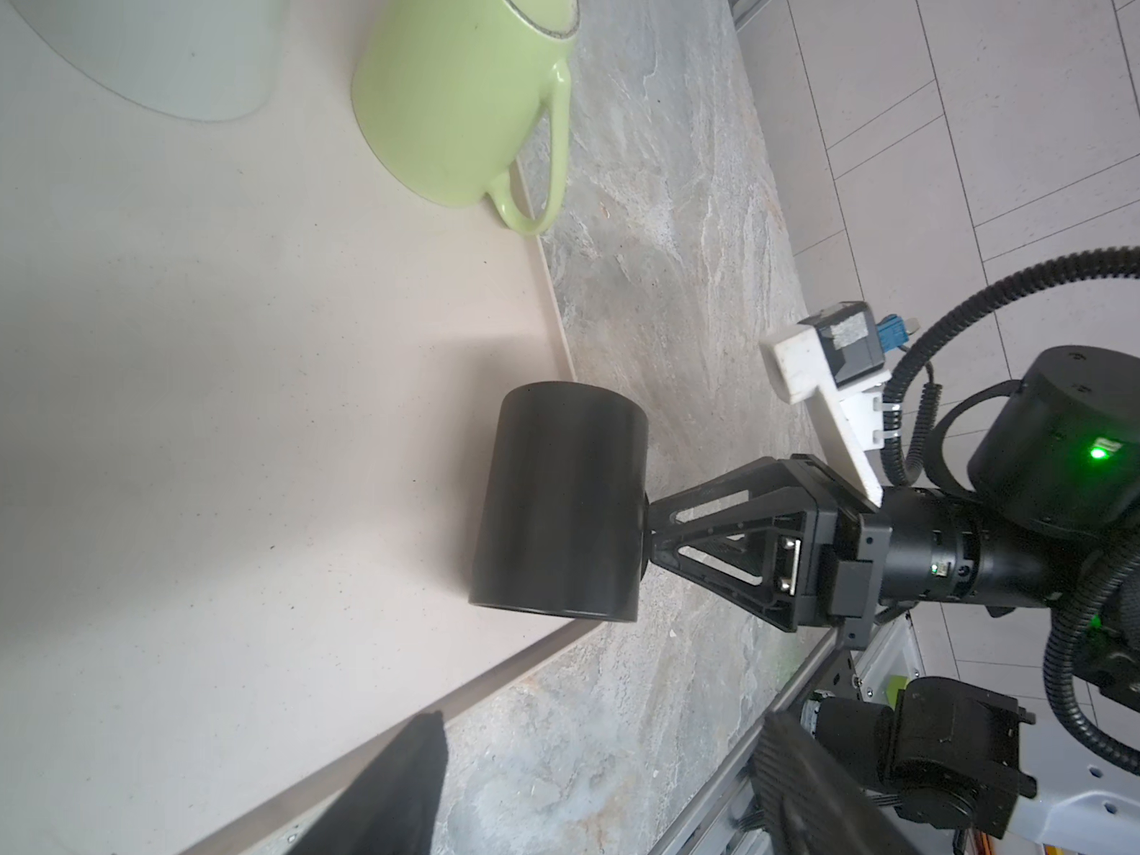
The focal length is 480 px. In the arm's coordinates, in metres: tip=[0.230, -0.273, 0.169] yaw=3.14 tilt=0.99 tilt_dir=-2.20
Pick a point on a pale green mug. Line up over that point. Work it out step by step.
Pale green mug: pixel (460, 78)
Going straight down, the gripper lands at: (349, 672)
Offset right in the image ≈ -0.006 m (as if seen from straight overhead; perspective puts the point's pixel right of the landing spot)
Offset up in the image ≈ 0.235 m
Image right, in the arm's axes = (cos(yaw), sin(yaw)) = (cos(3.14), sin(3.14)) = (-1.000, 0.002)
Image up, in the arm's axes = (-sin(yaw), cos(yaw)) = (-0.002, -1.000)
Move = offset right × image right + offset up × image up = -0.006 × (-1.000, 0.002) + 0.235 × (-0.002, -1.000) = (0.006, -0.235) m
New position = tip + move = (0.230, -0.273) + (0.006, -0.235) = (0.236, -0.508) m
Length of the move = √(0.006² + (-0.235)²) = 0.235 m
Lined up before the move (within 0.02 m)? 0.235 ≥ 0.02, so no
